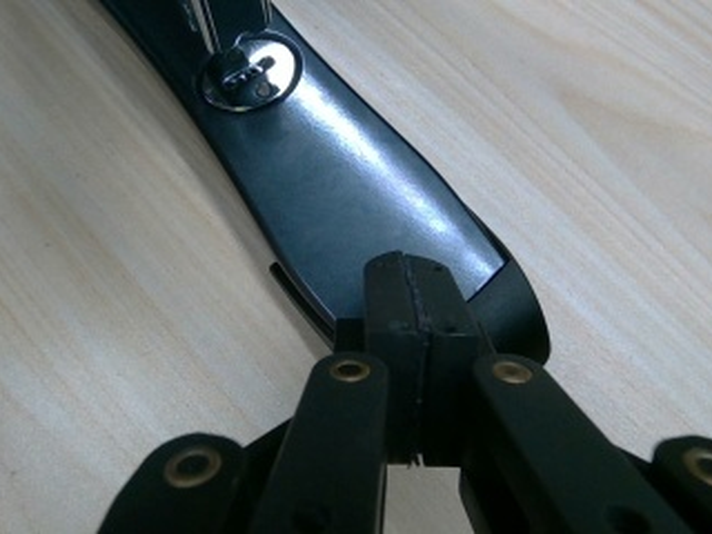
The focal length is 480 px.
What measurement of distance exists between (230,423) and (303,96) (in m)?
0.088

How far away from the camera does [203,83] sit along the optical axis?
133 millimetres

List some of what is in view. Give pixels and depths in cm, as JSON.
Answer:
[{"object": "round metal snap", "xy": [250, 74], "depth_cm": 13.3}, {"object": "table", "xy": [56, 277], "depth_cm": 12.8}]

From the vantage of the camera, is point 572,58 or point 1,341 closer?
point 1,341

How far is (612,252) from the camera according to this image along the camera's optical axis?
0.443ft

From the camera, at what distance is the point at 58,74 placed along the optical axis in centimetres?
14.7

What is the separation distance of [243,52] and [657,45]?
0.133 m

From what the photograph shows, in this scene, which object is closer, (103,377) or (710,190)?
(103,377)

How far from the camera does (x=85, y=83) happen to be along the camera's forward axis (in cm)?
14.7

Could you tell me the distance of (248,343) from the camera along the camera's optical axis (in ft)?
0.408

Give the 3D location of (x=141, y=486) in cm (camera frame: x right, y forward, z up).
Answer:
(-2.4, 5.4, -2.5)

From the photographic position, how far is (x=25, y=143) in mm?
140

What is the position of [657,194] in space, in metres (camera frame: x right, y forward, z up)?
(0.089, 0.141, 0.021)

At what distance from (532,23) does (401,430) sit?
0.143m

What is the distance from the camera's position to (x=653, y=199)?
14.0 cm

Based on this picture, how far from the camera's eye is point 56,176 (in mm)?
137

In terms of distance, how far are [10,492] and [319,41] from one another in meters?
0.149
